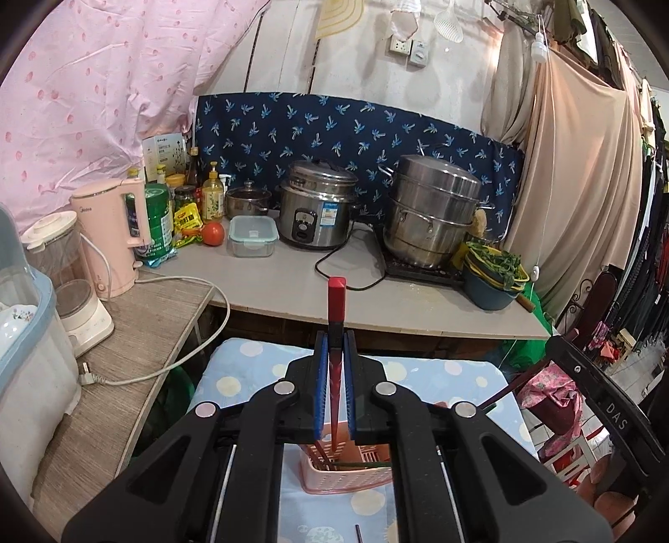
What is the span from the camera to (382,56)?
805 mm

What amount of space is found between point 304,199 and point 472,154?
2.503 feet

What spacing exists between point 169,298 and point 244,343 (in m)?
0.194

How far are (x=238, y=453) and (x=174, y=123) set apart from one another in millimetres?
1110

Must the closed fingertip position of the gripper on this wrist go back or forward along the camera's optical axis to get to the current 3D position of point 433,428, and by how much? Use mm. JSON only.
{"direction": "back", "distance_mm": 66}

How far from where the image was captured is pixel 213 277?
0.615 m

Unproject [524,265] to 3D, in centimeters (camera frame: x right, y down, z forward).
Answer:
(86.3, -2.7, 94.3)

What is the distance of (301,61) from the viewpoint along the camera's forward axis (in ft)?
2.676

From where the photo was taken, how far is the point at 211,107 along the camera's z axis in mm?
816

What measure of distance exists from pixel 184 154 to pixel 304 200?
2.017ft

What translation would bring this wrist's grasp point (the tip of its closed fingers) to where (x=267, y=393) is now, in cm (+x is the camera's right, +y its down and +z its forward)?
(-2.2, 0.5, -5.5)

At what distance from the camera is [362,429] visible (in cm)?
6.6

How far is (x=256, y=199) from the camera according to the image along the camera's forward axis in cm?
89.8

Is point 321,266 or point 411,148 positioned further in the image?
point 411,148

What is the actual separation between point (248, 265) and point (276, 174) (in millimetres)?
491

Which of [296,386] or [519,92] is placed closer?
[296,386]

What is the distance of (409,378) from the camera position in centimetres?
49.1

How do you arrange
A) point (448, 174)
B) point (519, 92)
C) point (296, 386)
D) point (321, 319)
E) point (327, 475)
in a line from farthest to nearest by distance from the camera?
point (519, 92), point (448, 174), point (321, 319), point (327, 475), point (296, 386)

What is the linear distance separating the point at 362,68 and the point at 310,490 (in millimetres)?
1315

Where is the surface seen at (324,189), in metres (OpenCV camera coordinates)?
(-0.032, -0.243, 0.745)

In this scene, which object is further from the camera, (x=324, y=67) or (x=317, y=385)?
(x=324, y=67)

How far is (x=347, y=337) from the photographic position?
0.118 metres

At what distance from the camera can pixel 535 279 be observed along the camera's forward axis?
763 mm

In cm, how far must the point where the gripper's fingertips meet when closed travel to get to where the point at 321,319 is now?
44.8

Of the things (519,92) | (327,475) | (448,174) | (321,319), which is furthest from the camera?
(519,92)

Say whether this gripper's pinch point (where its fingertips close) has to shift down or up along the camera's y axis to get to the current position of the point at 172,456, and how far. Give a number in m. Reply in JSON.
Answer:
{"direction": "down", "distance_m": 0.017}

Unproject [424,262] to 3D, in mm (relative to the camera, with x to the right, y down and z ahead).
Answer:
(276, -26, 763)
